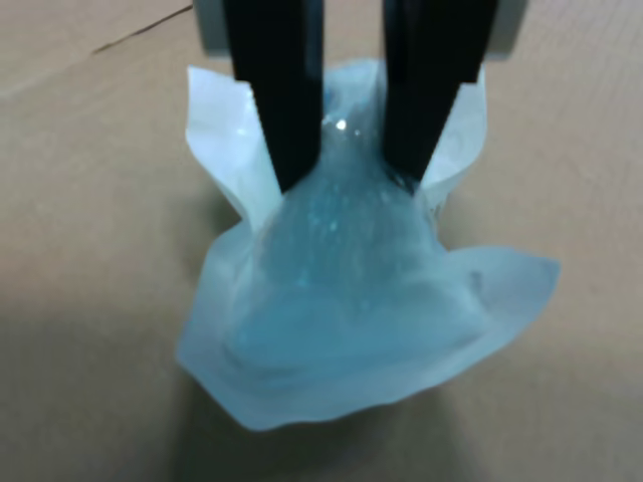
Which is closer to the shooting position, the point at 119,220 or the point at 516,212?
the point at 119,220

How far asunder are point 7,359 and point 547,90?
188 millimetres

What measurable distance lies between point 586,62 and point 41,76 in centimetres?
19.3

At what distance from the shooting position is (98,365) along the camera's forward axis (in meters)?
0.115

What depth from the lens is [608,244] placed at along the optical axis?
165mm

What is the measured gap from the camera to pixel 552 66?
233 mm

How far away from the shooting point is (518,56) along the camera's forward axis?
235 millimetres

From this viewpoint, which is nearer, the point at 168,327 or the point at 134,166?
the point at 168,327

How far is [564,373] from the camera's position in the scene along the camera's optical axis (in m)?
0.133

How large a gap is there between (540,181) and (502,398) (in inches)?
3.08

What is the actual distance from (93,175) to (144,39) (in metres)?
0.067

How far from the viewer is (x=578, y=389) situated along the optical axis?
5.13 inches

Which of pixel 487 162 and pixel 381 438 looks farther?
pixel 487 162

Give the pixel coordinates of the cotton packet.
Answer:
[342,301]

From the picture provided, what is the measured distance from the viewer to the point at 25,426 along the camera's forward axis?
10.5 centimetres

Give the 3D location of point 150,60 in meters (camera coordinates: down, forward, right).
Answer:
(-0.054, 0.188, -0.052)

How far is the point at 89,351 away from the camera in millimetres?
117

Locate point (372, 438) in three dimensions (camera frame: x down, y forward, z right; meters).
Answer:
(0.036, 0.114, 0.009)
